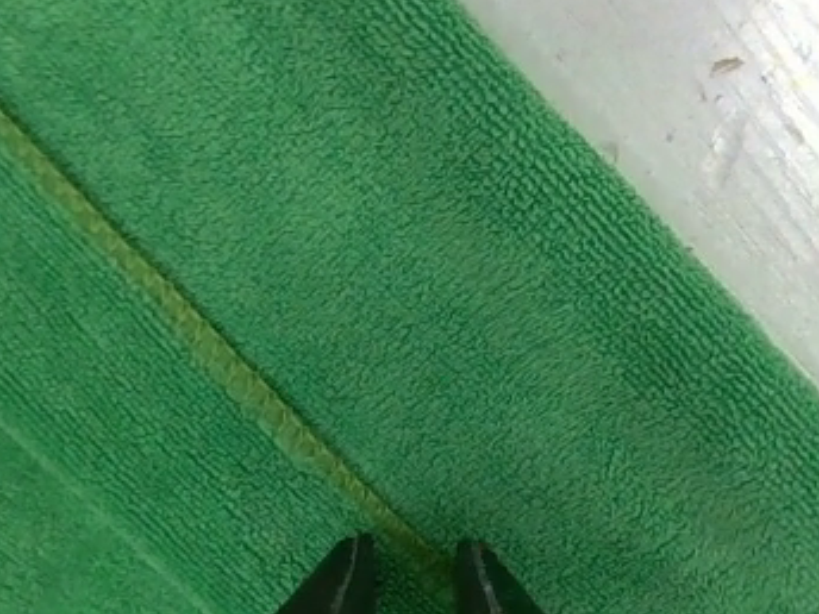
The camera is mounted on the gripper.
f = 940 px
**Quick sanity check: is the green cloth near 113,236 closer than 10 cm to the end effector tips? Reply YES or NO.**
YES

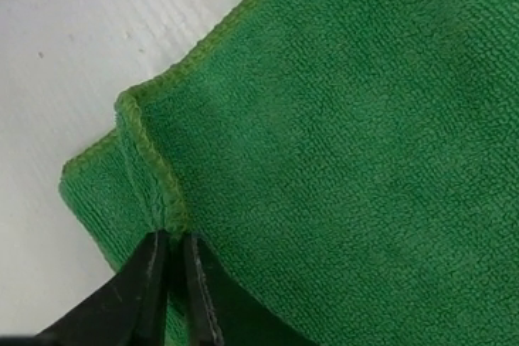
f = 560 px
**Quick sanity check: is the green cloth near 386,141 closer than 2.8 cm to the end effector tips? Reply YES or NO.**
NO

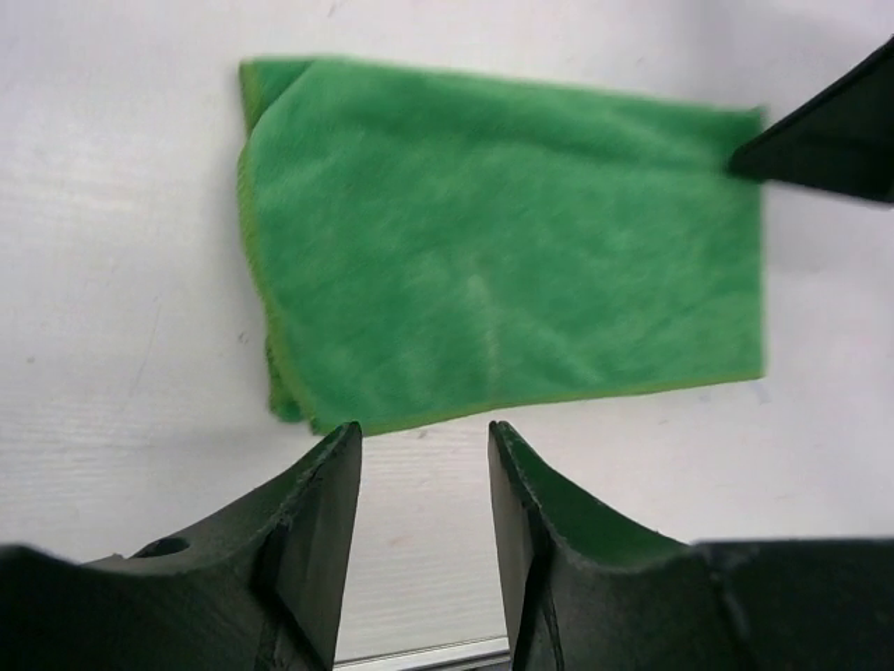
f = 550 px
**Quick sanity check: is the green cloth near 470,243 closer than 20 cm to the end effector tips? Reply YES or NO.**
YES

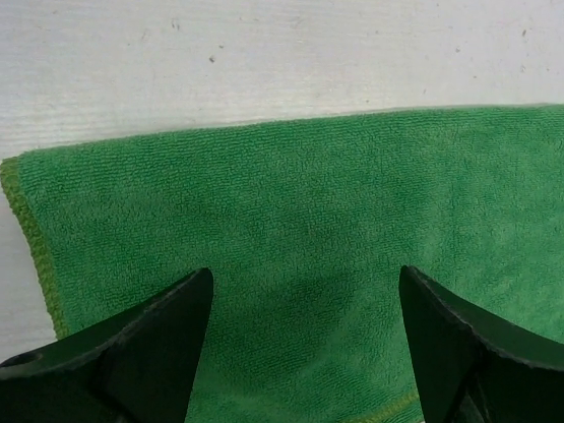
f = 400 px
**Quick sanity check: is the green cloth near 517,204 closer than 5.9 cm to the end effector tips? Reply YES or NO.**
NO

